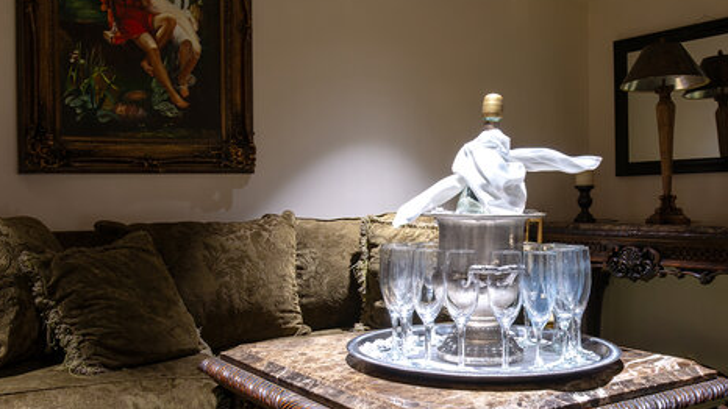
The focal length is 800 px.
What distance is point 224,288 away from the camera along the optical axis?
297 centimetres

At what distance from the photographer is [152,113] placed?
327cm

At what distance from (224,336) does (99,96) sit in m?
1.06

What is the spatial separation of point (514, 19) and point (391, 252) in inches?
126

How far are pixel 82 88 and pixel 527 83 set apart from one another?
240 cm

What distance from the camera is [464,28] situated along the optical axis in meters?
4.22

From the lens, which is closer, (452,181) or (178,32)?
(452,181)

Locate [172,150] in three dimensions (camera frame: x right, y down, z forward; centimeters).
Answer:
(-78, -22, 331)

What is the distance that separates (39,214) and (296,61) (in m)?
1.28

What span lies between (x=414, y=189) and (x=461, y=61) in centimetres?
75

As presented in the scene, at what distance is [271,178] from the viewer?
3.57 m

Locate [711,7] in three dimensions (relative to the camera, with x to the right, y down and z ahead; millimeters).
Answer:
(1760, -1001, 3976)

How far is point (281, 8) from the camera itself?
361 centimetres

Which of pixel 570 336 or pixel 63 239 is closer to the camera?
pixel 570 336

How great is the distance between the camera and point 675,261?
334 cm

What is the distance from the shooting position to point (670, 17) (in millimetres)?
4178

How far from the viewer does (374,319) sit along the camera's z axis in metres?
3.13

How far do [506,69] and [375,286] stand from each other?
5.79 ft

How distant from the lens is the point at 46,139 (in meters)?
3.03

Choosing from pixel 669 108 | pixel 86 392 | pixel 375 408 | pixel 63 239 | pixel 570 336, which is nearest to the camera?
pixel 375 408

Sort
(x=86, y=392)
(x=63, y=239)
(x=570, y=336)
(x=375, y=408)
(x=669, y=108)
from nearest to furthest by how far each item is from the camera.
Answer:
(x=375, y=408), (x=570, y=336), (x=86, y=392), (x=63, y=239), (x=669, y=108)

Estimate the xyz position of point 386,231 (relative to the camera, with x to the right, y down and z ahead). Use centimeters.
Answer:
(10, 11, 331)

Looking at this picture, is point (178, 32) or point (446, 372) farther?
point (178, 32)
